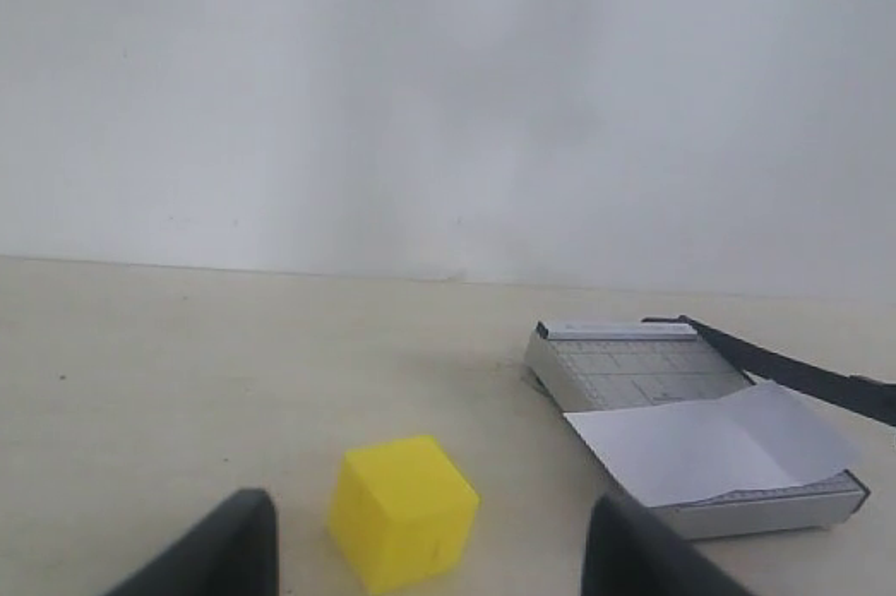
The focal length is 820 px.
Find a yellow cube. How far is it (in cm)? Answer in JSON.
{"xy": [403, 509], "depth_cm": 45.5}
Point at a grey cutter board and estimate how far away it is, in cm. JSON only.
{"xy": [609, 363], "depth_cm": 69.2}
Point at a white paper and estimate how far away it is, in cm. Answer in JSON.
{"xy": [752, 439], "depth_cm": 64.6}
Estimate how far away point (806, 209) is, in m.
0.934
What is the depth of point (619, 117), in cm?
78.0
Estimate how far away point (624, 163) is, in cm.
81.4
